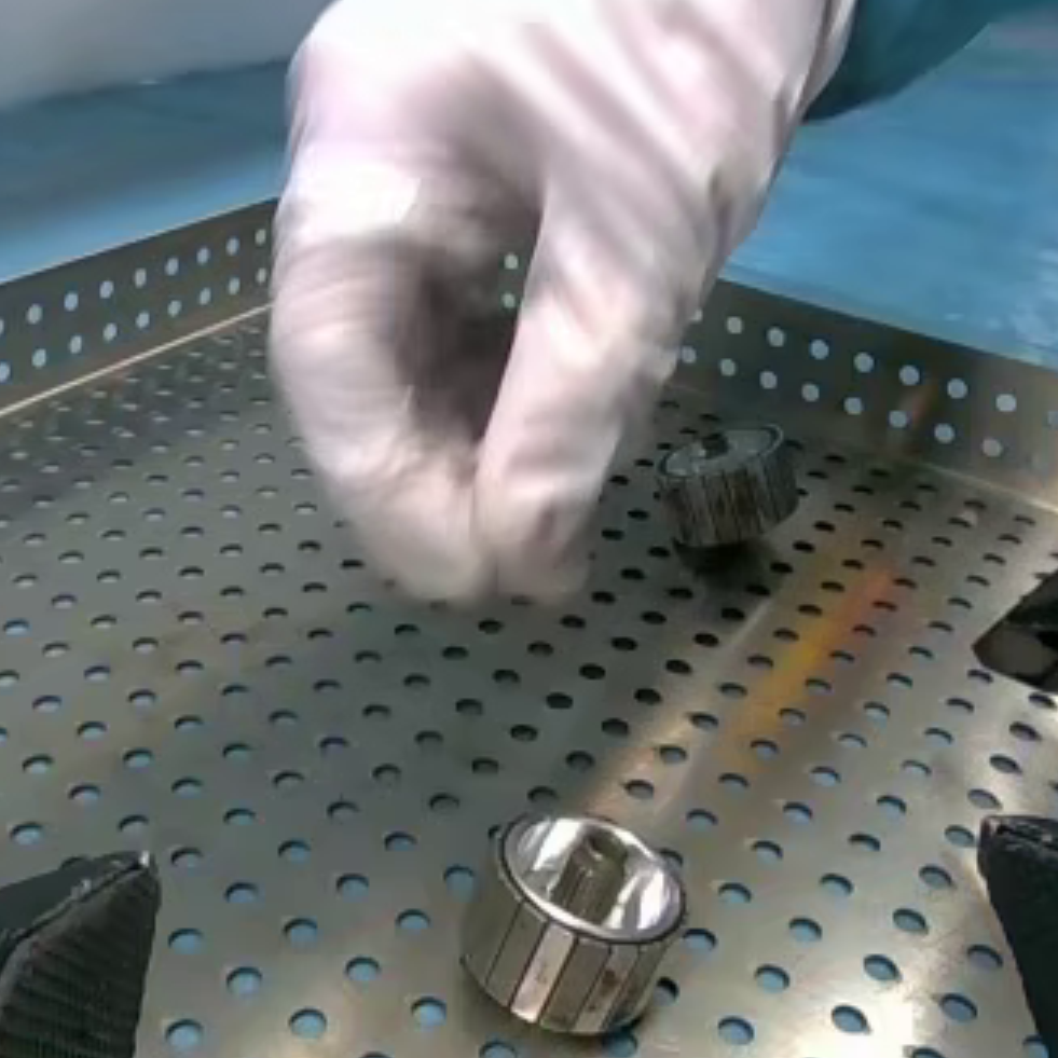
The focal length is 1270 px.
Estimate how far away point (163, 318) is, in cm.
43.5
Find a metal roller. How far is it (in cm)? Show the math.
Pixel: (571, 923)
Edge pixels: (483, 885), (662, 962)
Apparent size = sqrt((662 - 483)^2 + (962 - 885)^2) = 195 px
True size ≈ 3.3 cm
Depth = focal length * true size / apparent size = 1270 * 3.3 / 195 = 21.5 cm
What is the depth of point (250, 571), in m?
0.324
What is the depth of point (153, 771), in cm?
26.4
